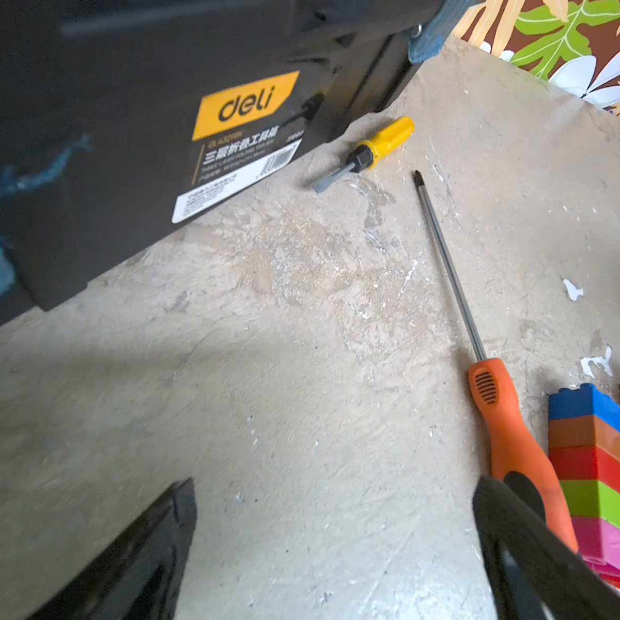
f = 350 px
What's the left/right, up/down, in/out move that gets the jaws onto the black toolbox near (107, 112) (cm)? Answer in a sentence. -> Move 4.9 cm to the left, 8.9 cm up and 2.0 cm forward.
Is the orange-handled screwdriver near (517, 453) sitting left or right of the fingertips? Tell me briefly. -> The answer is right.
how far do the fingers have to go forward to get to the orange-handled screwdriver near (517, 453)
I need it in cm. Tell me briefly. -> 7.4 cm along the approach axis.
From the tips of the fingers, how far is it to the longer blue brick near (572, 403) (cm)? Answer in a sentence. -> The fingertips are 21.6 cm from the longer blue brick near (572, 403).
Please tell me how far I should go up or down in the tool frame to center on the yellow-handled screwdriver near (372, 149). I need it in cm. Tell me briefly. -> Go 6.9 cm up.
